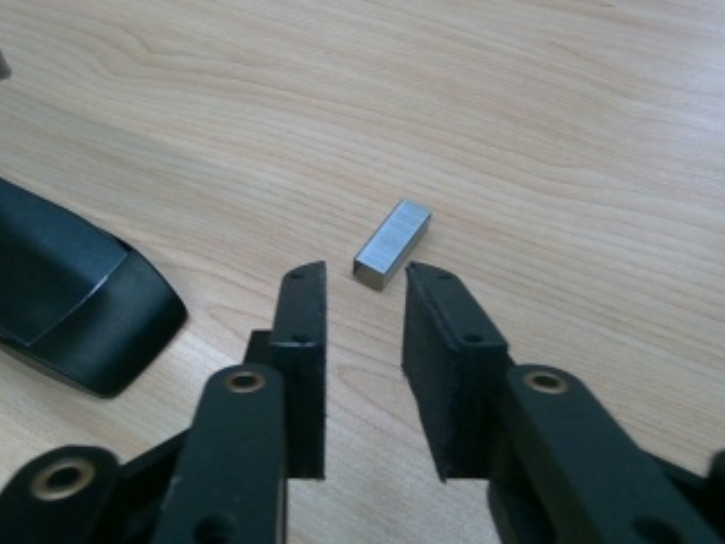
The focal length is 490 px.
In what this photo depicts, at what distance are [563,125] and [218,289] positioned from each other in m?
0.173

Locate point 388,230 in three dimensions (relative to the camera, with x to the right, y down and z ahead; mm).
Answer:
(9, -15, 179)

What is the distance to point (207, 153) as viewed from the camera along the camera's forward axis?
0.212 metres

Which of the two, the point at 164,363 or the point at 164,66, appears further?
the point at 164,66

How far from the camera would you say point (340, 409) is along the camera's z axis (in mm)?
150

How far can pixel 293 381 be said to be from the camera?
0.242ft

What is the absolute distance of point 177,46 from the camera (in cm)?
26.0

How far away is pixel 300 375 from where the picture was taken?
0.241 feet

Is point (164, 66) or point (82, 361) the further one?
point (164, 66)

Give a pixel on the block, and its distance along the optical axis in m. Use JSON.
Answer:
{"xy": [390, 241], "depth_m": 0.177}

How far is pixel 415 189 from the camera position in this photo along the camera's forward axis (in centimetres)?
20.6

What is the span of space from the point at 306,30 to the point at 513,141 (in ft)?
0.439

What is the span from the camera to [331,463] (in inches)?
5.54

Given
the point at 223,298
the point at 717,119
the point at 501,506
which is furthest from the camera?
the point at 717,119

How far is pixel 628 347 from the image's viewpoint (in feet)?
0.553

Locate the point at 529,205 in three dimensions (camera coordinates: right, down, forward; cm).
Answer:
(6.7, -2.7, 20.4)

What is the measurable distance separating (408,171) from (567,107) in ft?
0.299

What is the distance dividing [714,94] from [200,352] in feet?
0.887
